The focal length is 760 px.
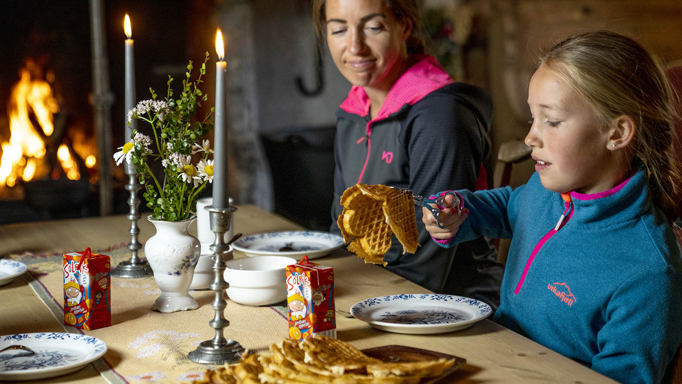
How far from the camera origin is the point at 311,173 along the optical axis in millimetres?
3627

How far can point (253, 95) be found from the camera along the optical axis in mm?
4071

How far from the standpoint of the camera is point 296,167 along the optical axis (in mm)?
3665

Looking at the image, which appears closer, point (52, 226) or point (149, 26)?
point (52, 226)

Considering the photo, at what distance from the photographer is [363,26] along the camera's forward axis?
6.62 feet

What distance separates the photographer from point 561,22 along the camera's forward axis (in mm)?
4647

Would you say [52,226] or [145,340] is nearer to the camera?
[145,340]

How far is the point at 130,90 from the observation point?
5.35ft

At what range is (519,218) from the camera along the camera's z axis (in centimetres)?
156

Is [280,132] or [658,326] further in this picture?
[280,132]

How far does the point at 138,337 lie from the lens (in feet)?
3.94

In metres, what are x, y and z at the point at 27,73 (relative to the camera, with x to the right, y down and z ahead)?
(-1.58, -0.60, 3.80)

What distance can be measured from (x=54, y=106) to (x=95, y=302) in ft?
9.52

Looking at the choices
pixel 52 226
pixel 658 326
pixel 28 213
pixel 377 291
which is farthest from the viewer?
pixel 28 213

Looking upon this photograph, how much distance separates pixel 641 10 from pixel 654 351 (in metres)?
3.94

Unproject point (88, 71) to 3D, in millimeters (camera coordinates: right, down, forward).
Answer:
(-1320, -629, 3934)

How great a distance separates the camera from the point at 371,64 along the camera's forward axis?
6.66 feet

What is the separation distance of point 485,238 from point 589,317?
73 cm

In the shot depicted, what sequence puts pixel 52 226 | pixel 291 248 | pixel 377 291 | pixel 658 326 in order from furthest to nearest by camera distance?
pixel 52 226 → pixel 291 248 → pixel 377 291 → pixel 658 326

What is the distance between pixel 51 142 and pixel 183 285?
2.84 m

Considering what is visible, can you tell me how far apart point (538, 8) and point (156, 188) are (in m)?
2.66

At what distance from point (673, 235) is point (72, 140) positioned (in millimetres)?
3323

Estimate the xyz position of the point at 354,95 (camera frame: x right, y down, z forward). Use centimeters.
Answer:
(4, -28, 220)
